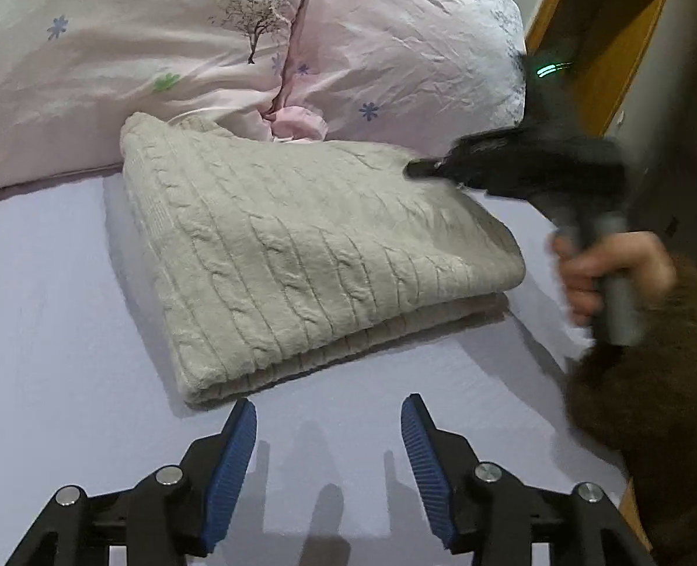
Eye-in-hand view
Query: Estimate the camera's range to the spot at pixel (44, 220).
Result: 18 cm
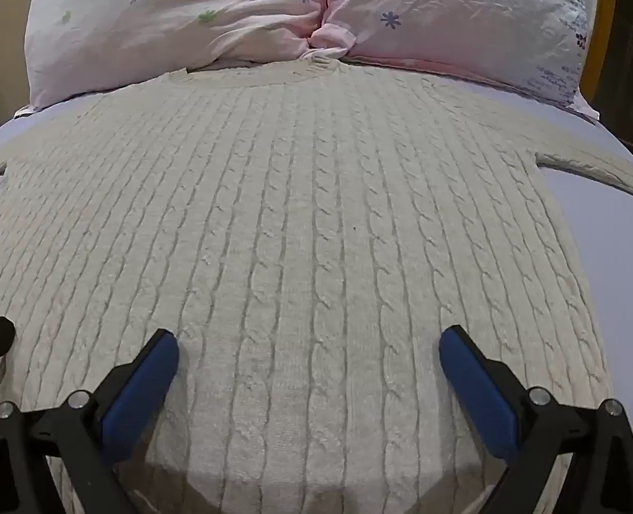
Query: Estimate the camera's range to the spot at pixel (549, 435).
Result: 5 cm
